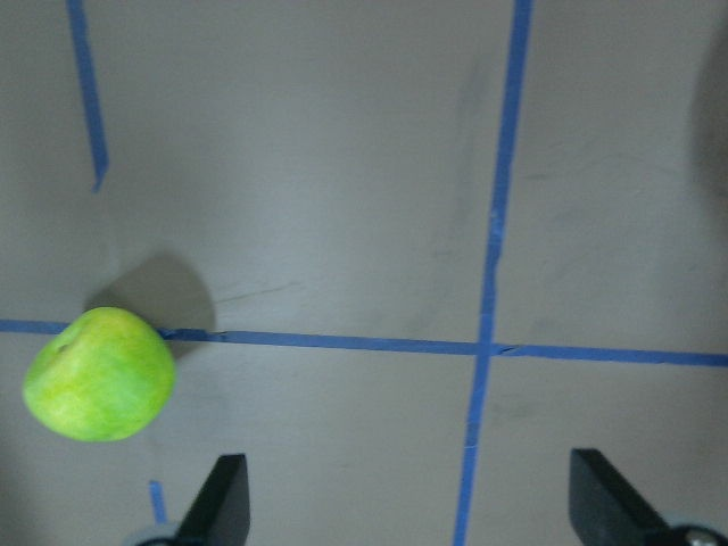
**Question:** How far does the spot at pixel (42,314) lie from the point of view of this shot, in m?
**Answer:** The spot at pixel (42,314) sits about 0.366 meters away.

**Question:** Which one is closer to the lens, the spot at pixel (418,456) or the spot at pixel (243,271), in this image?
**Answer:** The spot at pixel (243,271) is nearer the lens.

**Question:** Depth estimate for the spot at pixel (535,105), please. In m, please.
**Answer:** It's 0.295 meters away.

**Question:** At what distance from the camera does the spot at pixel (530,509) appear, in m?
**Answer:** About 0.413 meters from the camera.

